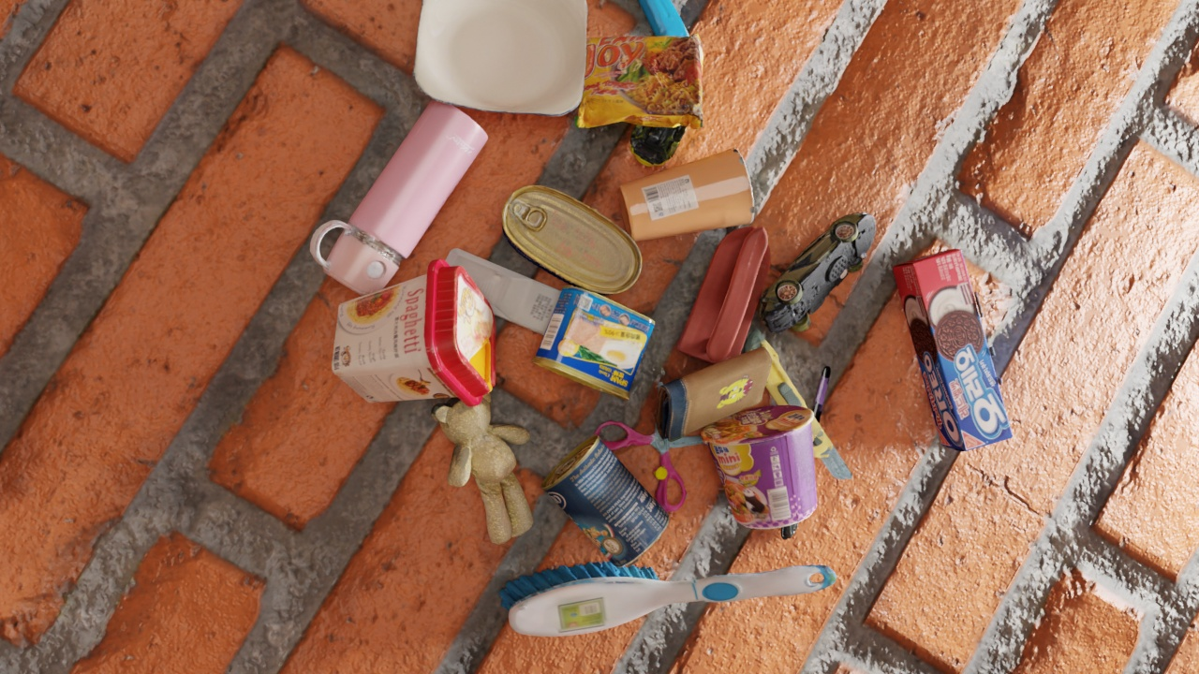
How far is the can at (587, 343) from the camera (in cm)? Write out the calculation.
Edge pixels: (547, 322), (642, 359)
Physical size parallel to the image plane: about 10.0 cm
Size in the image = sqrt((642 - 547)^2 + (359 - 322)^2) = 102 px
Focal length: about 860 px
Distance = focal length * physical size / size in the image = 860 * 10.0 / 102 = 84.3 cm
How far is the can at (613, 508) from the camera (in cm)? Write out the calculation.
Edge pixels: (565, 456), (648, 548)
Physical size parallel to the image plane: about 12.2 cm
Size in the image = sqrt((648 - 565)^2 + (548 - 456)^2) = 124 px
Distance = focal length * physical size / size in the image = 860 * 12.2 / 124 = 84.6 cm
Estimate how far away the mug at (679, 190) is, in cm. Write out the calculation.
Edge pixels: (626, 212), (751, 184)
Physical size parallel to the image plane: about 12.8 cm
Size in the image = sqrt((751 - 626)^2 + (212 - 184)^2) = 128 px
Distance = focal length * physical size / size in the image = 860 * 12.8 / 128 = 86.0 cm
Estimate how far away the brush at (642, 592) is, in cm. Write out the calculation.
Edge pixels: (508, 609), (828, 567)
Physical size parallel to the image plane: about 31.4 cm
Size in the image = sqrt((828 - 508)^2 + (609 - 567)^2) = 323 px
Distance = focal length * physical size / size in the image = 860 * 31.4 / 323 = 83.6 cm
